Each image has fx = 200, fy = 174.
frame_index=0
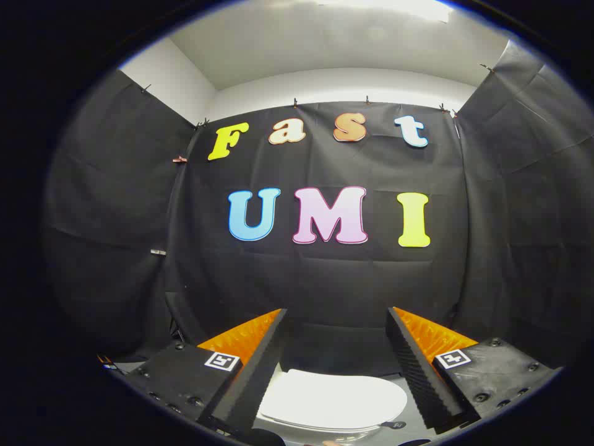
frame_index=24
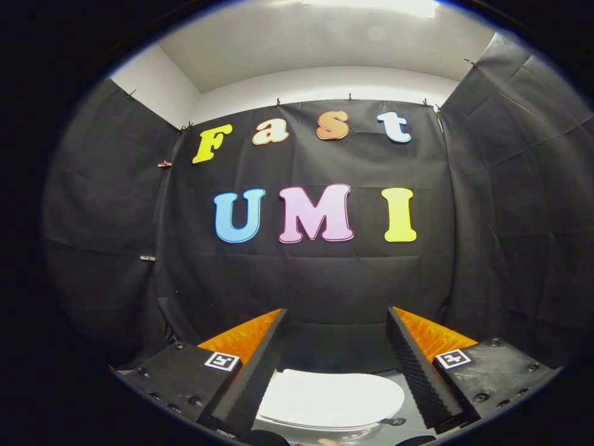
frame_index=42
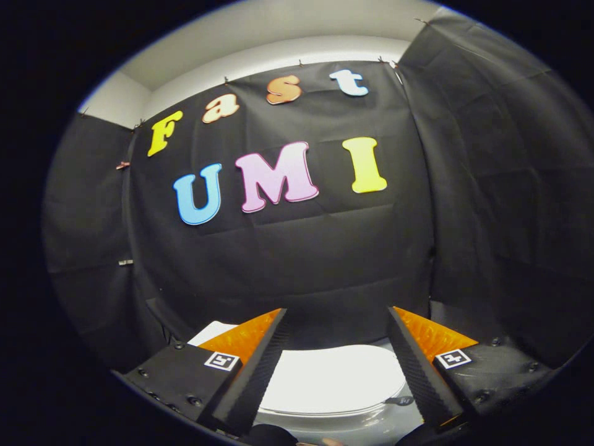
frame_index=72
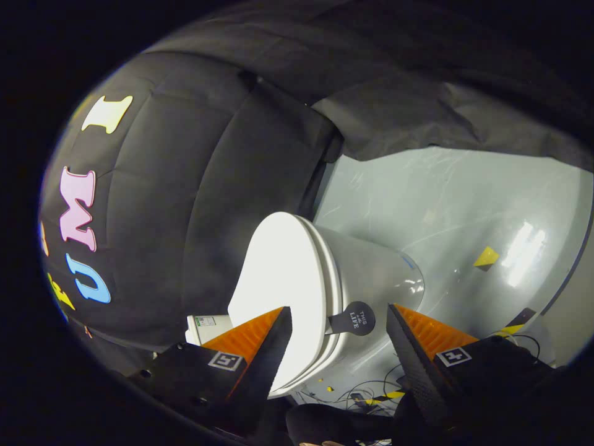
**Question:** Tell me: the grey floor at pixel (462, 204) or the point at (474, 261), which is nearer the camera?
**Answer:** The nearer one is the point at (474, 261).

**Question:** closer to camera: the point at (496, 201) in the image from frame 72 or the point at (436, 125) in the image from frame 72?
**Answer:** It looks like the point at (496, 201) in the image from frame 72 is nearer.

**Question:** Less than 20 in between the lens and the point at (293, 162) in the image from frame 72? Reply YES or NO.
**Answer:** NO

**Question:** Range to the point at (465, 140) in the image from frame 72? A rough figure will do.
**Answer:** About 18 in from the camera.

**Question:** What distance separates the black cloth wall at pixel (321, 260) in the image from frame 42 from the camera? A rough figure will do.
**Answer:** The black cloth wall at pixel (321, 260) in the image from frame 42 sits about 33 in away.

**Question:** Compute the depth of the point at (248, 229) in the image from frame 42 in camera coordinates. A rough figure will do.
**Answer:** Roughly 35 in.

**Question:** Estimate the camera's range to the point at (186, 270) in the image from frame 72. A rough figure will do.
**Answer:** Looks like 30 in.

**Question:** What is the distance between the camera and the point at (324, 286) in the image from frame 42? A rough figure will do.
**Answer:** Roughly 34 in from the viewpoint.

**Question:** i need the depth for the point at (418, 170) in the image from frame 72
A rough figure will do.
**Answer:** Estimated at 23 in.

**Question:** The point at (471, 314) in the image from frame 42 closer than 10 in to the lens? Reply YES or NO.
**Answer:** NO

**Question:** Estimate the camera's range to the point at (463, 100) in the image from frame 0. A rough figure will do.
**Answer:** 37 in or so.

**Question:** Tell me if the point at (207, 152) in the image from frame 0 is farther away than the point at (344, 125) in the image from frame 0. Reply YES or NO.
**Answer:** YES

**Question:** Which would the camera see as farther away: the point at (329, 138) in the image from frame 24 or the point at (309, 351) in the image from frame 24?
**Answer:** The point at (329, 138) in the image from frame 24 is the farther one.

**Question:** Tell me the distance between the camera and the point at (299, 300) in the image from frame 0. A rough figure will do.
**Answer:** The camera is 35 in from the point at (299, 300) in the image from frame 0.

